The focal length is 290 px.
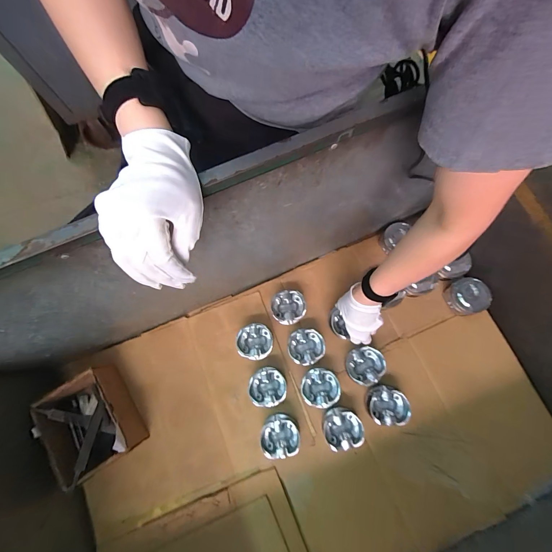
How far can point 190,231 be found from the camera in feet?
0.92

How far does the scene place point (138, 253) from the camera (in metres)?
0.28

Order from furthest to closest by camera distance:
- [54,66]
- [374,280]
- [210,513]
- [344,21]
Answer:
[54,66], [210,513], [374,280], [344,21]

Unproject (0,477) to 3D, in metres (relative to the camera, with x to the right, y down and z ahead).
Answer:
(-0.484, 0.354, 0.505)

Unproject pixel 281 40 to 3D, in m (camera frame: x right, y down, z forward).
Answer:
(0.004, -0.162, 0.198)

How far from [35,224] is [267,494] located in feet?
3.88

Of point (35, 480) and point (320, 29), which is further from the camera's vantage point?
point (35, 480)

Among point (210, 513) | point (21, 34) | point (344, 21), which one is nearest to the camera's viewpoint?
point (344, 21)

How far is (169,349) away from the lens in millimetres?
715

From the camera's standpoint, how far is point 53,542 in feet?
1.82

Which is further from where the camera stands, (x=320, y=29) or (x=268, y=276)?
(x=268, y=276)

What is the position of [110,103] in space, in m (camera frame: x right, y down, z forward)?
(-0.169, -0.176, 0.293)

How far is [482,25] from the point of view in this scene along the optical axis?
15.8cm

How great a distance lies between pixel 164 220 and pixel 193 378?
534 mm

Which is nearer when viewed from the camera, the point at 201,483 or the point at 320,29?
the point at 320,29

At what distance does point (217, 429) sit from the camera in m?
0.67

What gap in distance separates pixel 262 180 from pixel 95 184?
1.03 metres

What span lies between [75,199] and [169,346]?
844mm

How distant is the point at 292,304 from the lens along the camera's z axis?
724 mm

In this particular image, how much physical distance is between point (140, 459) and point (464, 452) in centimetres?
71.8

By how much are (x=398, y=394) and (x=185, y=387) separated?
48.8 cm

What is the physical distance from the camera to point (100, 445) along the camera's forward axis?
634mm

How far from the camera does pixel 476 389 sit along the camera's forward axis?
2.188 ft
